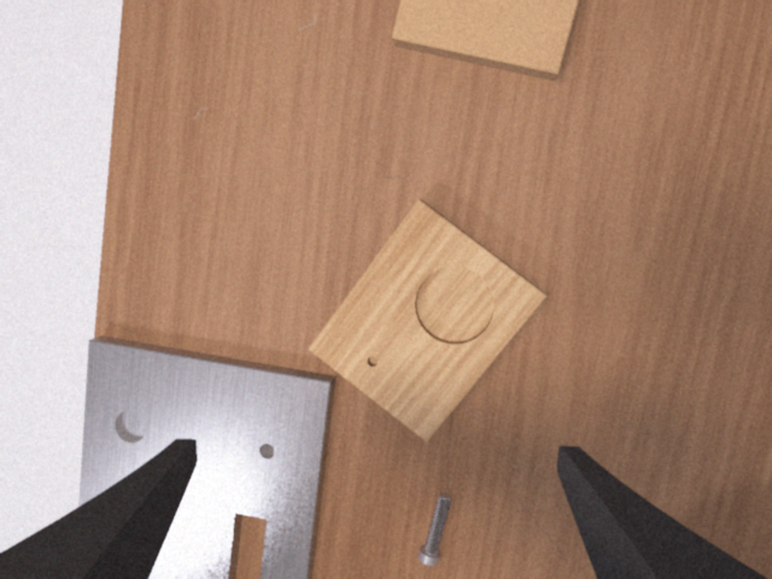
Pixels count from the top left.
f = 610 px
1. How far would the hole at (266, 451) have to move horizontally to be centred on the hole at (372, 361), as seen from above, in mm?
62
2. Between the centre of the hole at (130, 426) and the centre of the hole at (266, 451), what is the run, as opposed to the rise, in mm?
63
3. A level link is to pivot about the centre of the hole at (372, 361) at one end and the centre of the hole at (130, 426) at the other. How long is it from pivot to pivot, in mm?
114
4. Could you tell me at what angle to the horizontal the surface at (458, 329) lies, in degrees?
0
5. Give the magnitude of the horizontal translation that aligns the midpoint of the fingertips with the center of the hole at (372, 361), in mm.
25
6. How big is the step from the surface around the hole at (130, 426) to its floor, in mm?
4
